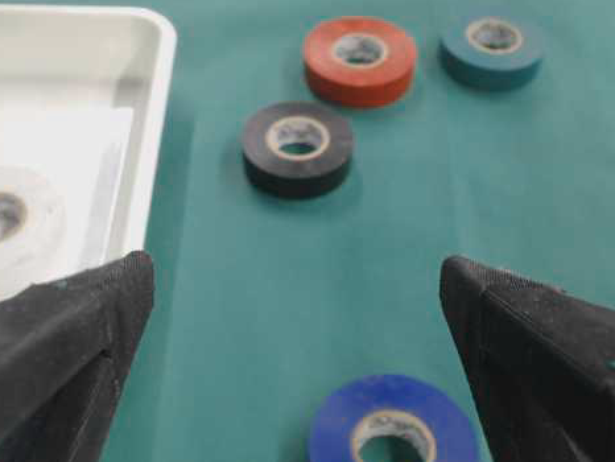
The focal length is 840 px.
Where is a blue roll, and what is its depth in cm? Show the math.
Location: (371, 407)
Endpoints: (308, 450), (477, 450)
Apparent size = 477 - 308 = 169 px
Physical size ≈ 7.5 cm
Distance from the camera = focal length × physical size / apparent size = 840 × 7.5 / 169 = 37.3 cm
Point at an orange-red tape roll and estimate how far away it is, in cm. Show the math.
Location: (359, 57)
Endpoints: (305, 62), (415, 62)
Apparent size = 415 - 305 = 110 px
Physical size ≈ 7.1 cm
Distance from the camera = focal length × physical size / apparent size = 840 × 7.1 / 110 = 54.2 cm
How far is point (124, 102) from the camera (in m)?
0.538
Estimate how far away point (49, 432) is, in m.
0.132
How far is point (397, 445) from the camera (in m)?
0.387
